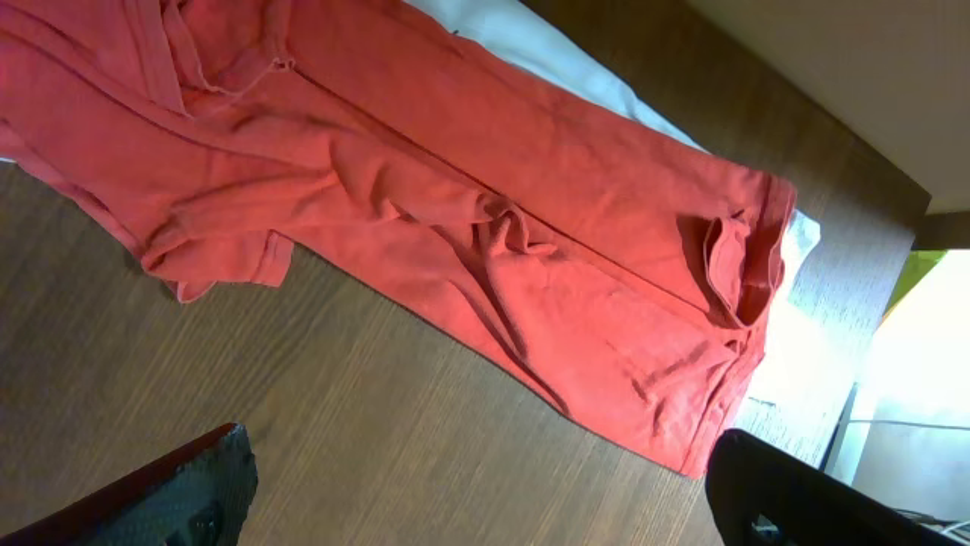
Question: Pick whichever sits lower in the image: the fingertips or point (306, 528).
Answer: point (306, 528)

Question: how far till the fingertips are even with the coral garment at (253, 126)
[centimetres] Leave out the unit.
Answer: 20.8

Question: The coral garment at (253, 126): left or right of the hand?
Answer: left

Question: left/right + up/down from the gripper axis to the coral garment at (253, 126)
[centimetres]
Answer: left: 12.8 and up: 3.1

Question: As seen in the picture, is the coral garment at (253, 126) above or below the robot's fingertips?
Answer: above

